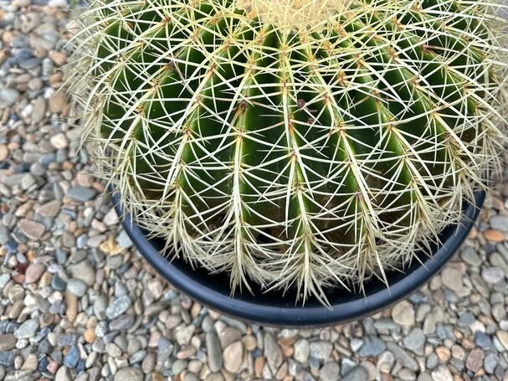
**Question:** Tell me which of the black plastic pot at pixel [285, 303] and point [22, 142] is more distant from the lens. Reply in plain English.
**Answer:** When the black plastic pot at pixel [285, 303] and point [22, 142] are compared by camera distance, the farther is point [22, 142].

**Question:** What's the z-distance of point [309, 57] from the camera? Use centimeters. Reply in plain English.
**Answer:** From the lens, point [309, 57] is about 87.5 cm away.

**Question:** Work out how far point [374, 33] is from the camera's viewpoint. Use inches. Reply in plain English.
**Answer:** The distance from the camera to point [374, 33] is 35.0 in.

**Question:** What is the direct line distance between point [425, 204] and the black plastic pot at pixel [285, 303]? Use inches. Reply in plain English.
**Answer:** A straight line from point [425, 204] to the black plastic pot at pixel [285, 303] would be 7.9 in long.

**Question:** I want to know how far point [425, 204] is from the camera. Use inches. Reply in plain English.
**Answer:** The estimated depth of point [425, 204] from the camera is 35.9 in.

